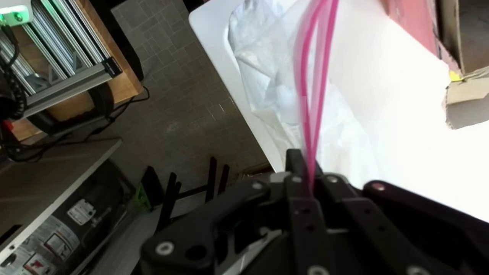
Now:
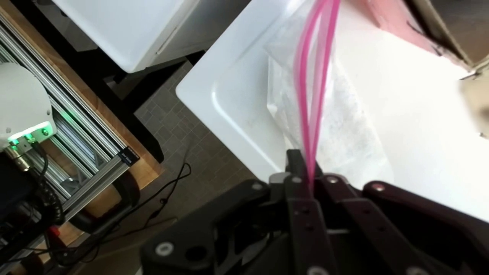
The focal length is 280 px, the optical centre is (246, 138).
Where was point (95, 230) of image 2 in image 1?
[57, 132]
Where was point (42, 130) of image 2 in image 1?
[16, 14]
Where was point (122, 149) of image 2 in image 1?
[106, 58]
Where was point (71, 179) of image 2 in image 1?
[37, 75]
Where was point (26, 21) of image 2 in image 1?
out of view
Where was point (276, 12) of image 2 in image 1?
out of view
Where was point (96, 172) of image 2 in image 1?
[72, 74]
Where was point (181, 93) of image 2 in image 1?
[194, 19]
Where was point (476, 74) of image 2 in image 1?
[463, 80]
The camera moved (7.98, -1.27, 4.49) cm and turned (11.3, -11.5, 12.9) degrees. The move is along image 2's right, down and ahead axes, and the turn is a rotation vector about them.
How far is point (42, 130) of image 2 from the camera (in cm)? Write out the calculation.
Same point in image 1: (16, 14)
Lens distortion: small
With the camera's turn undone = (16, 14) rotated by (-11.3, 11.5, -12.9) degrees = (93, 125)
Shift in x = 93 - 42 = 51 px
Pixels from centre = 93 - 246 = -153 px
Depth = (focal length * move right - pixels from centre * move ahead) / shift = (280 * 7.98 - (-153) * 4.49) / 51 = (2234.4 - (-686.97)) / 51 = 2921.37 / 51 = 57.3 cm
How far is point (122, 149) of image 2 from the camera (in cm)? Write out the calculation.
Same point in image 1: (106, 58)
Lens distortion: small
With the camera's turn undone = (106, 58) rotated by (-11.3, 11.5, -12.9) degrees = (166, 142)
Shift in x = 166 - 122 = 44 px
Pixels from centre = 166 - 246 = -80 px
Depth = (focal length * move right - pixels from centre * move ahead) / shift = (280 * 7.98 - (-80) * 4.49) / 44 = (2234.4 - (-359.2)) / 44 = 2593.6 / 44 = 58.9 cm
